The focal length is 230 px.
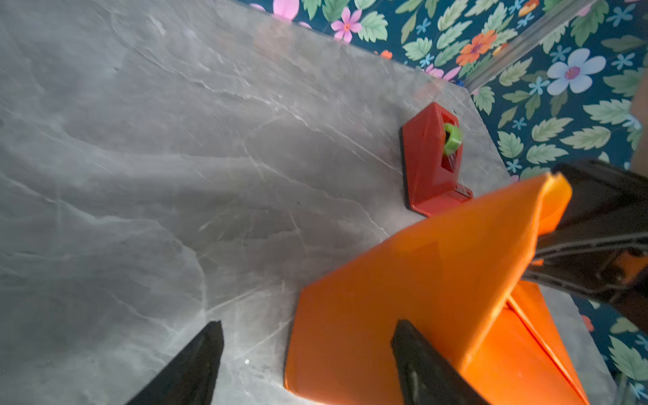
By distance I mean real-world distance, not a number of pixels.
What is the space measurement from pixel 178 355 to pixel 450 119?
1.395 feet

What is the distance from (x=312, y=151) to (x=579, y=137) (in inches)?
26.37

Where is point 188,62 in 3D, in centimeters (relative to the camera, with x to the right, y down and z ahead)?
(-13.2, -14.5, 24.5)

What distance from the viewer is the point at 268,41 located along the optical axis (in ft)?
1.043

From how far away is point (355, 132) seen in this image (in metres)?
0.339

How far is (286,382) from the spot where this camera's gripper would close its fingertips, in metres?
0.120

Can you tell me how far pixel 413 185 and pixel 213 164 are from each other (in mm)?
271

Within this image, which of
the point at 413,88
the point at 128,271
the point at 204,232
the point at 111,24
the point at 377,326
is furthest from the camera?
the point at 413,88

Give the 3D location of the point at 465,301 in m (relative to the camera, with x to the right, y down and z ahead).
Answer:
(0.057, 0.033, 0.083)

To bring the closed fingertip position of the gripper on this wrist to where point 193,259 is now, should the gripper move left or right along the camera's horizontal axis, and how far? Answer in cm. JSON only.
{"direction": "left", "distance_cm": 9.5}

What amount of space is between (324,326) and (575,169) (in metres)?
0.222

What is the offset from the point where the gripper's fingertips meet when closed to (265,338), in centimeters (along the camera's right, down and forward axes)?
(-3.7, 5.3, 9.5)

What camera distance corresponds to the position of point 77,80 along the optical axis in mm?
189

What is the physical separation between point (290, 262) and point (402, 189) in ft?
0.708

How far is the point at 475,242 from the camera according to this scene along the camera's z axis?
9.2 centimetres

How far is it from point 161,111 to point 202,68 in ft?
0.240

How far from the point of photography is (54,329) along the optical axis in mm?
137

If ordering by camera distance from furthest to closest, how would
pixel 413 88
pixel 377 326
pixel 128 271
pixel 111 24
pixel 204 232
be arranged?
pixel 413 88, pixel 111 24, pixel 204 232, pixel 128 271, pixel 377 326

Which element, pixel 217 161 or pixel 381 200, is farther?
pixel 381 200

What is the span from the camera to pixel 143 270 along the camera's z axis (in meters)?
0.167

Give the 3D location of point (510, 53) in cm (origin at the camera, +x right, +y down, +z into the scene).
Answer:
(52.8, -37.4, 59.5)

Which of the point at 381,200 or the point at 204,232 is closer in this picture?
the point at 204,232

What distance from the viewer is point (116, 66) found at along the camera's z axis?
0.208 meters

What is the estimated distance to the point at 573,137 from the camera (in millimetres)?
530

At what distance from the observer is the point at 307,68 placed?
338 mm

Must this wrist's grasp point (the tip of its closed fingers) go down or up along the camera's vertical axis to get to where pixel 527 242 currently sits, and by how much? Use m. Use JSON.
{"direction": "up", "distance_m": 0.039}

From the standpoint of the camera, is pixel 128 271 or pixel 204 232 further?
pixel 204 232
